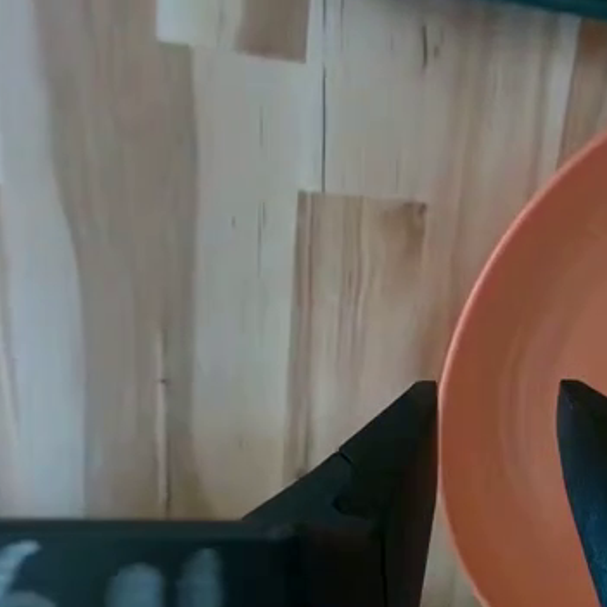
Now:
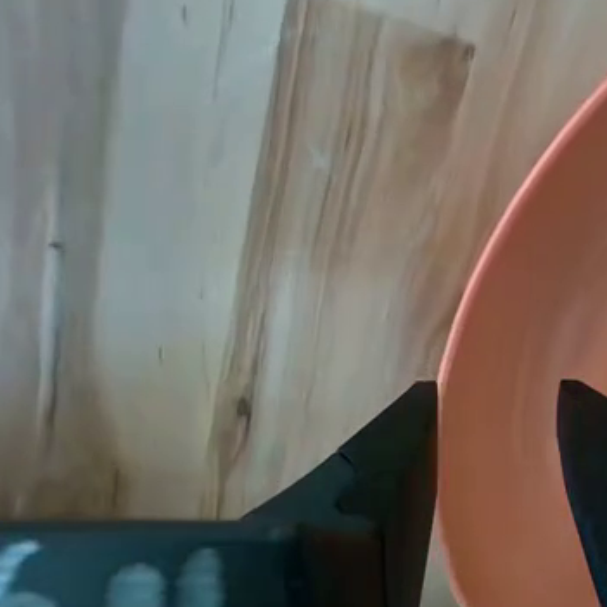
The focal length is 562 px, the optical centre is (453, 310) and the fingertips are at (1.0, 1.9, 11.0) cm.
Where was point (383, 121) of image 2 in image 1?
[372, 264]
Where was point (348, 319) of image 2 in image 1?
[367, 405]
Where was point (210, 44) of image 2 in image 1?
[252, 239]
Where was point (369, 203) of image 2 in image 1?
[370, 321]
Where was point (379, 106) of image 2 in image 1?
[368, 254]
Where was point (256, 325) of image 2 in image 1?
[304, 420]
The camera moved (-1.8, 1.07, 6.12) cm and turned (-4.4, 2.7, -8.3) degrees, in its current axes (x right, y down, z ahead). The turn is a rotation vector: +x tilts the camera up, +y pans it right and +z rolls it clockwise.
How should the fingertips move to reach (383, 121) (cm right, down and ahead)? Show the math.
In image 1: (372, 264)
Lens distortion: small
Corrected for the turn = (372, 264) rotated by (4.4, -2.7, 8.3) degrees = (355, 206)
Disparity in y = 206 − 121 = 85 px
Pixels from centre = 206 − 310 = -104 px
Depth = (focal length × move down − pixels from centre × move ahead) / disparity = (562 × 1.07 − (-104) × 6.12) / 85 = (601.34 − (-636.48)) / 85 = 1237.82 / 85 = 14.6 cm
Right of the camera = (x − centre x) × depth / focal length = (383 − 453) × 14.6 / 562 = -1.8 cm
Down from the camera = (y − centre y) × depth / focal length = (121 − 310) × 14.6 / 562 = -4.9 cm
From the fingertips = (right, down, depth) − fingertips = (-1.8, -4.9, 14.6) − (1.0, 1.9, 11.0) = (-2.8, -6.8, 3.6) cm
If I closed now, would that point be between the fingertips? no
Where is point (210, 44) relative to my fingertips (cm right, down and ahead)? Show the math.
In image 1: (252, 239)
Lens distortion: small
Corrected for the turn = (252, 239) rotated by (4.4, -2.7, 8.3) degrees = (234, 162)
Disparity in y = 162 − 44 = 118 px
Pixels from centre = 162 − 310 = -148 px
Depth = (focal length × move down − pixels from centre × move ahead) / disparity = (562 × 1.07 − (-148) × 6.12) / 118 = (601.34 − (-905.76)) / 118 = 1507.1 / 118 = 12.8 cm
Right of the camera = (x − centre x) × depth / focal length = (210 − 453) × 12.8 / 562 = -5.5 cm
Down from the camera = (y − centre y) × depth / focal length = (44 − 310) × 12.8 / 562 = -6.1 cm
From the fingertips = (right, down, depth) − fingertips = (-5.5, -6.1, 12.8) − (1.0, 1.9, 11.0) = (-6.5, -8.0, 1.8) cm
If I closed now, would that point be between the fingertips? no
